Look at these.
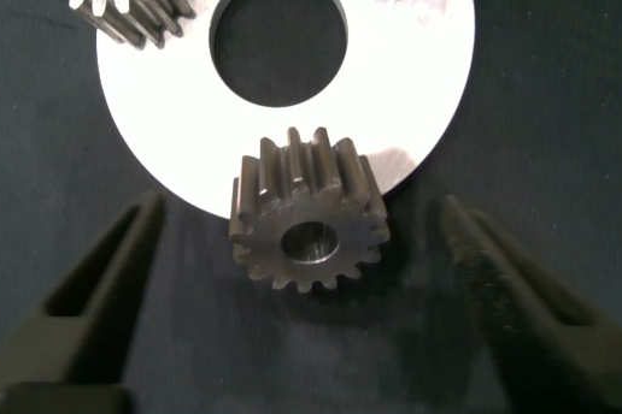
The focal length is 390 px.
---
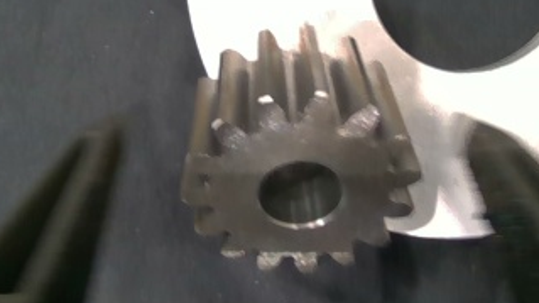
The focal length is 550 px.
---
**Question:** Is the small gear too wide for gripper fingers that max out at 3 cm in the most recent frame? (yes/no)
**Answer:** Yes.

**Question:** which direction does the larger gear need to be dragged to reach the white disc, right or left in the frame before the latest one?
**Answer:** Left.

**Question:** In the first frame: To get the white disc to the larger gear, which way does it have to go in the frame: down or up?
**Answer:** Down.

